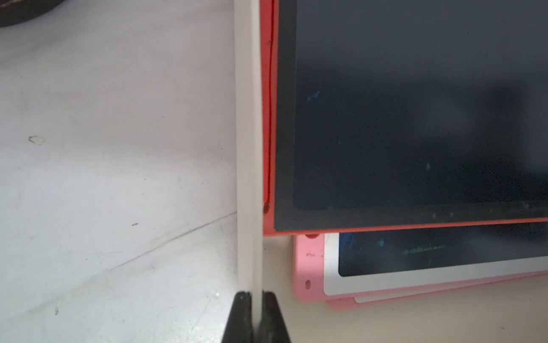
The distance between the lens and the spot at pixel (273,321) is 0.075 m.
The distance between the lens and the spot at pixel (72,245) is 0.134 m.
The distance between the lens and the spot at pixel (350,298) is 0.167 m.
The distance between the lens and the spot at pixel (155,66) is 0.133 m.
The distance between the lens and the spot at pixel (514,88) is 0.166 m.
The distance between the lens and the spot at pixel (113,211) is 0.138 m.
